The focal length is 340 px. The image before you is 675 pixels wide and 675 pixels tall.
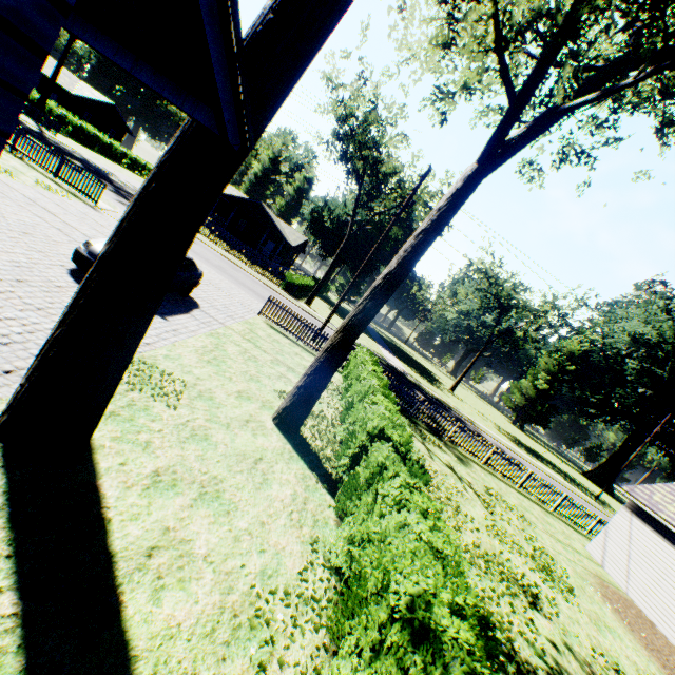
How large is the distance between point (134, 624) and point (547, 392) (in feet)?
249

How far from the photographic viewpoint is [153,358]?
26.1ft

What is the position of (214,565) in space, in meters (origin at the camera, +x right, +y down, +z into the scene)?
(-1.59, 2.96, 4.38)

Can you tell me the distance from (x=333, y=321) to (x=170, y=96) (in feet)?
115

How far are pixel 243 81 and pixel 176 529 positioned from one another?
5.07 metres

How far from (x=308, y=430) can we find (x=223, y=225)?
46376 millimetres

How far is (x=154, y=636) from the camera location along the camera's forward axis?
3361 mm

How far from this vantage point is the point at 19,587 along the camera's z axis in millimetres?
3078

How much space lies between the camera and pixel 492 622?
11.4 ft

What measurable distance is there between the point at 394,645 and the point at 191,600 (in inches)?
90.5

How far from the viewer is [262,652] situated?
12.5 ft

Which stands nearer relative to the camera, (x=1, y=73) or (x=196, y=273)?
(x=1, y=73)

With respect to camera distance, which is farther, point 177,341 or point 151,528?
point 177,341

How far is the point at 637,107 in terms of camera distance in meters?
10.9

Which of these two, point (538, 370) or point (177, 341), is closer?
point (177, 341)

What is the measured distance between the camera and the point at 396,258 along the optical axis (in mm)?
8164

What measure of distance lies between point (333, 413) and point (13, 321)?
8713 millimetres

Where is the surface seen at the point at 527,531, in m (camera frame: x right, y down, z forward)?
(7.65, 7.78, 13.56)

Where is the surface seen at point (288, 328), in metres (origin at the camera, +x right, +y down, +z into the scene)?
(-2.66, -0.49, 18.33)

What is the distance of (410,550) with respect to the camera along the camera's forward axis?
4.09 metres

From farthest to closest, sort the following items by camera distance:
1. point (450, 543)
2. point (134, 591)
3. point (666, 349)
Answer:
point (666, 349) → point (450, 543) → point (134, 591)

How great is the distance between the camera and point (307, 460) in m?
8.09

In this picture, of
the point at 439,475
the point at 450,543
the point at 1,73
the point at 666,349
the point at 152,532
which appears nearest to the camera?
the point at 1,73
